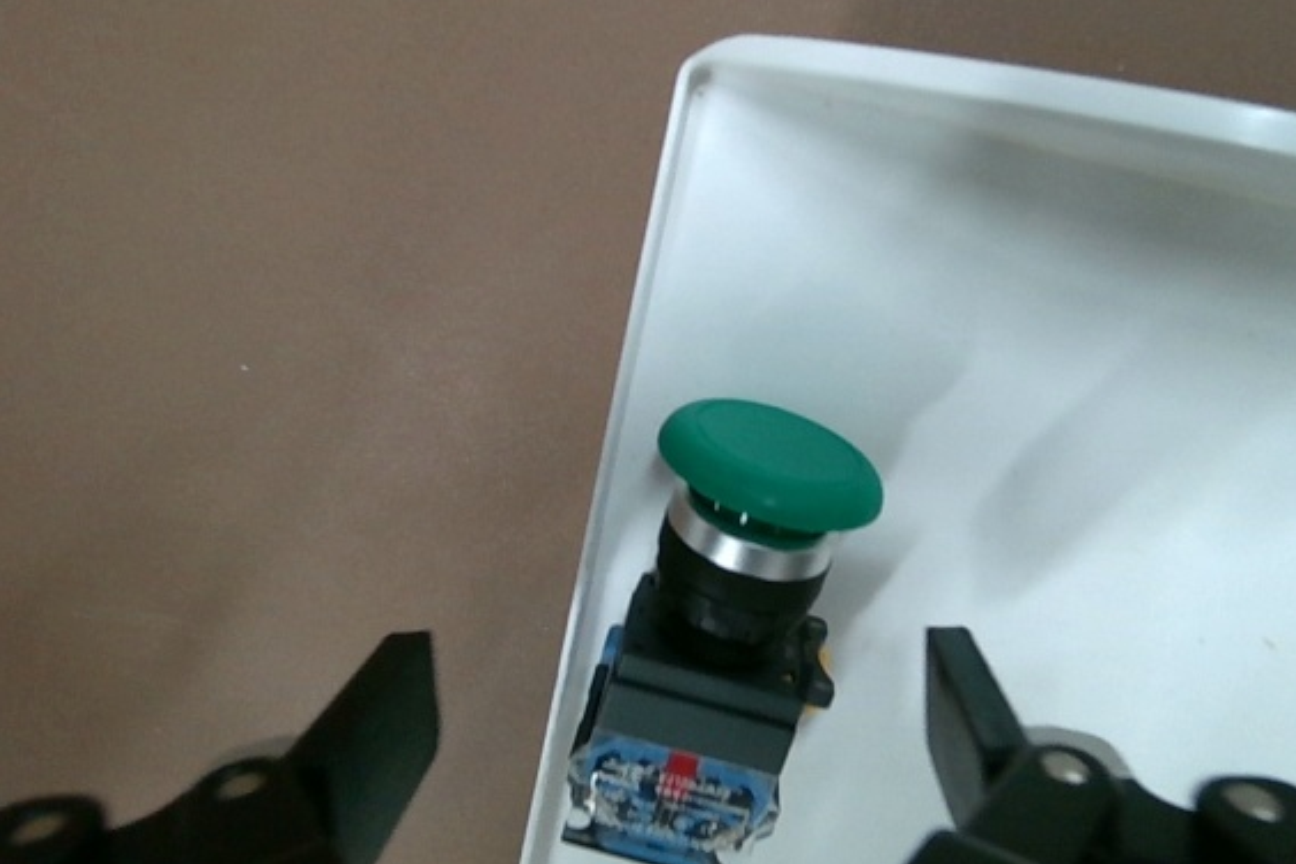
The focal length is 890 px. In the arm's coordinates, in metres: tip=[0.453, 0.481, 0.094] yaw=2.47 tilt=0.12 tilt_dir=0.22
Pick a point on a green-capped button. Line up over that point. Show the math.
Green-capped button: pixel (727, 633)
Going straight down, the gripper lands at: (680, 651)
Error right in the picture ≈ 0.010 m
Error up in the picture ≈ 0.009 m
Picture right, in the arm's axes = (cos(yaw), sin(yaw)) = (cos(2.47), sin(2.47)) = (-0.783, 0.622)
Picture up, in the arm's axes = (-sin(yaw), cos(yaw)) = (-0.622, -0.783)
Move = error right · picture right + error up · picture up = 0.010 · (-0.783, 0.622) + 0.009 · (-0.622, -0.783) = (-0.013, -0.001) m
Goal = tip + move = (0.453, 0.481) + (-0.013, -0.001) = (0.440, 0.480) m
Length of the move = √((-0.013)² + (-0.001)²) = 0.013 m
Already lined up (within 0.02 m)? 0.013 < 0.02, so yes
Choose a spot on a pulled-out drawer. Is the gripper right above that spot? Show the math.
Pulled-out drawer: pixel (1099, 371)
Going straight down, the gripper lands at: (680, 651)
Error right in the picture ≈ 0.087 m
Error up in the picture ≈ 0.042 m
Picture right, in the arm's axes = (cos(yaw), sin(yaw)) = (cos(2.47), sin(2.47)) = (-0.783, 0.622)
Picture up, in the arm's axes = (-sin(yaw), cos(yaw)) = (-0.622, -0.783)
Move = error right · picture right + error up · picture up = 0.087 · (-0.783, 0.622) + 0.042 · (-0.622, -0.783) = (-0.094, 0.021) m
Goal = tip + move = (0.453, 0.481) + (-0.094, 0.021) = (0.359, 0.502) m
Length of the move = √((-0.094)² + 0.021²) = 0.096 m
Lined up (within 0.02 m)? 0.096 ≥ 0.02, so no
